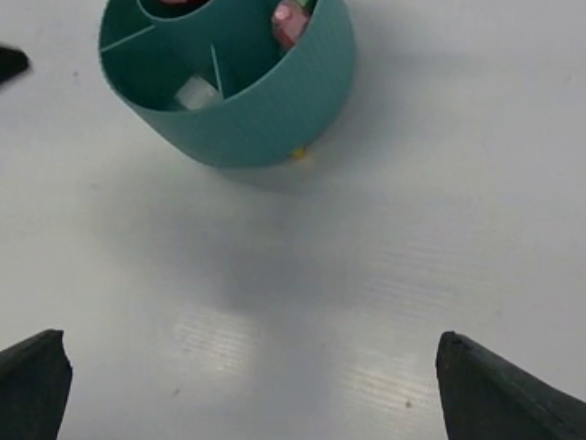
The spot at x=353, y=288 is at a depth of 15 in.
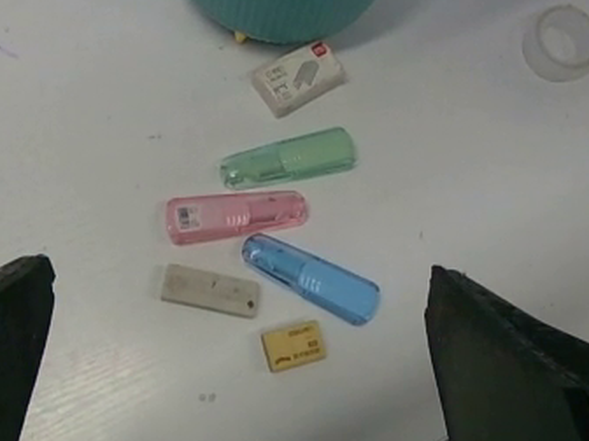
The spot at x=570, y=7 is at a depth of 19 in.
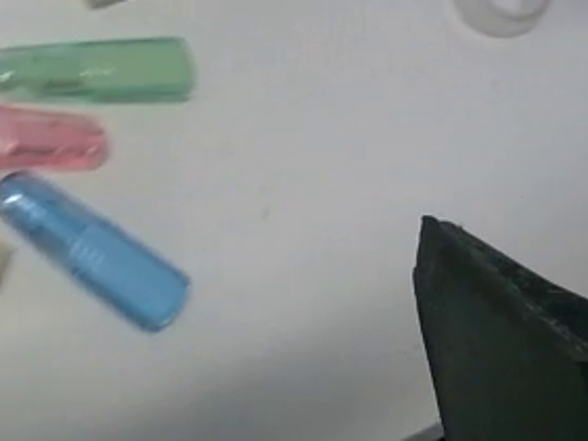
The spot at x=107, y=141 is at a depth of 13 in.
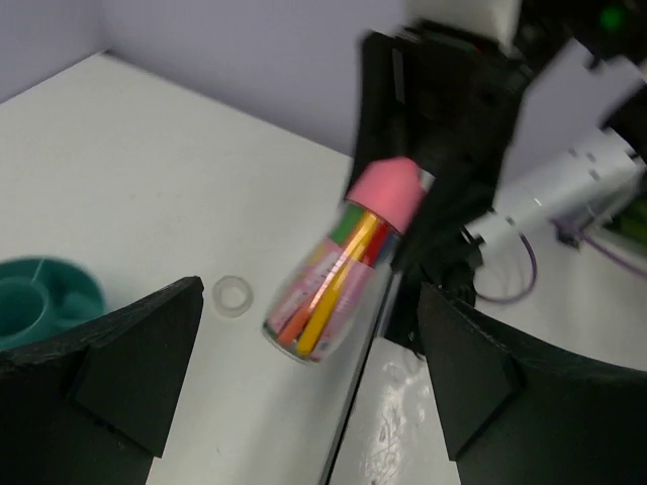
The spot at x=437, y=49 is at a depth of 8 in.
